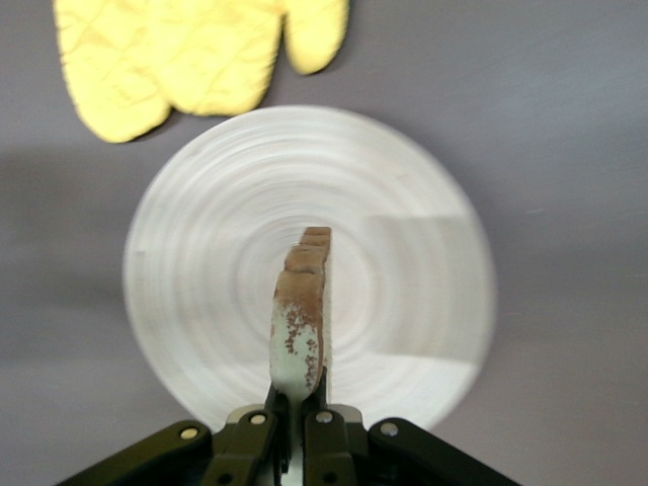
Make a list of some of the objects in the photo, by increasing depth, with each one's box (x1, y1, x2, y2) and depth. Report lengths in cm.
yellow oven mitt: [54, 0, 348, 143], 32.1 cm
round white plate: [125, 106, 494, 428], 33.8 cm

